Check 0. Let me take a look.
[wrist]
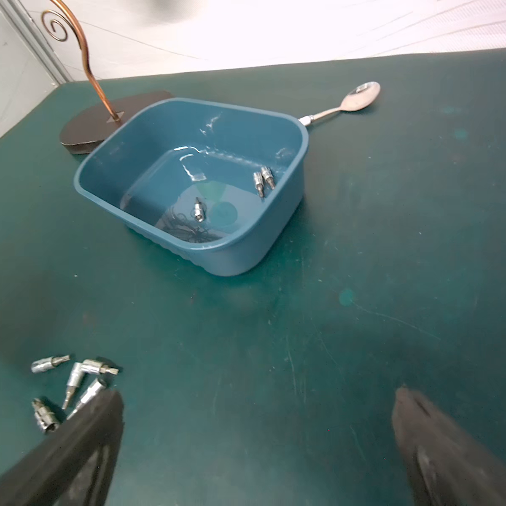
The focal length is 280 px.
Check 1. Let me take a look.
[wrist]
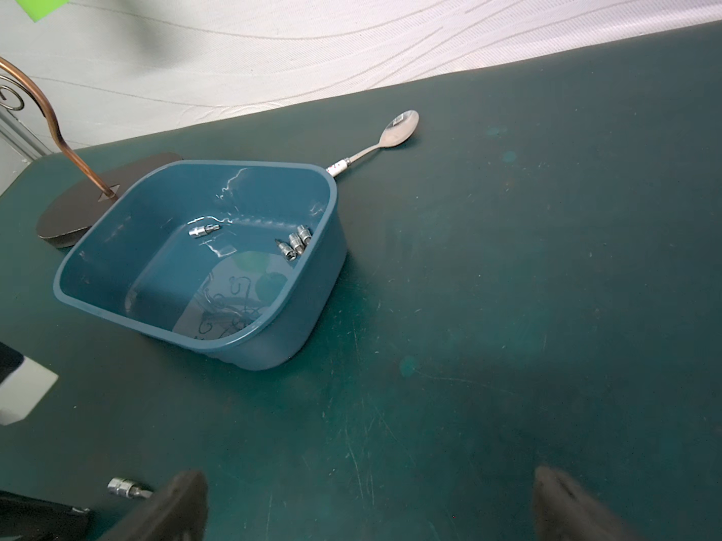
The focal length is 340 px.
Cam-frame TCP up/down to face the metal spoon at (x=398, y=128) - Up
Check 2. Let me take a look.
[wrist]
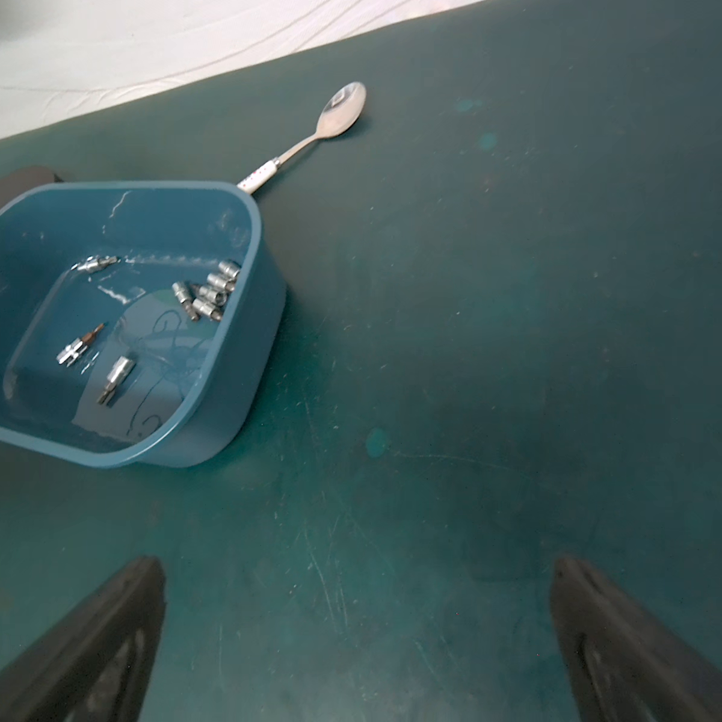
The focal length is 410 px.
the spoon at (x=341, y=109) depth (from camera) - 34.2 cm
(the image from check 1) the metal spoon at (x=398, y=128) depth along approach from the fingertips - 36.9 cm
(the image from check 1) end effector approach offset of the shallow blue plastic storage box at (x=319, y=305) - 18.2 cm
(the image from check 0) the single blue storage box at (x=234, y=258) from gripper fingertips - 15.3 cm
